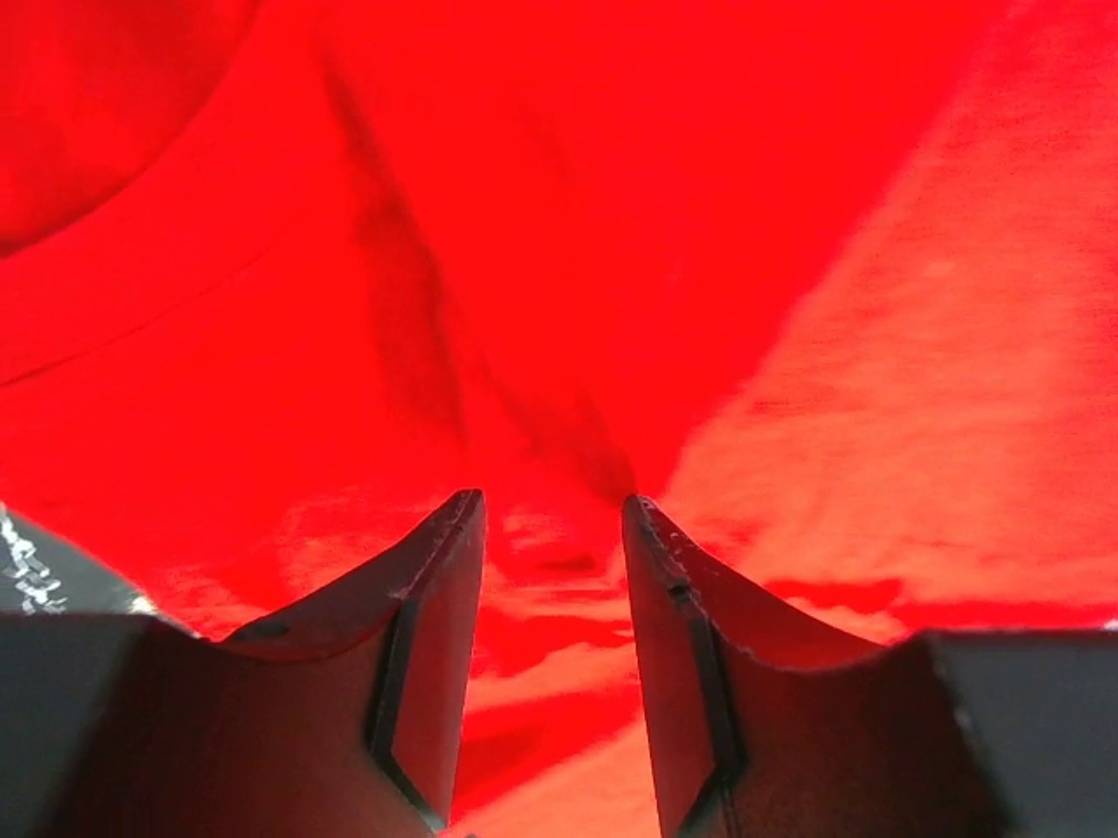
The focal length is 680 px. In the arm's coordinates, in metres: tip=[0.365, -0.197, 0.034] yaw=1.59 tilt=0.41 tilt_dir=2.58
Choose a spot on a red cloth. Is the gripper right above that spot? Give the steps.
Red cloth: pixel (346, 262)
Spot straight below the gripper: (536, 467)
Error right in the image ≈ -0.037 m
Error up in the image ≈ 0.053 m
Image right, in the arm's axes = (cos(yaw), sin(yaw)) = (cos(1.59), sin(1.59)) = (-0.019, 1.000)
Image up, in the arm's axes = (-sin(yaw), cos(yaw)) = (-1.000, -0.019)
Move = error right × image right + error up × image up = -0.037 × (-0.019, 1.000) + 0.053 × (-1.000, -0.019) = (-0.052, -0.038) m
New position = tip + move = (0.365, -0.197) + (-0.052, -0.038) = (0.313, -0.235) m
Length of the move = √((-0.052)² + (-0.038)²) = 0.064 m
Lined up (within 0.02 m)? 0.064 ≥ 0.02, so no
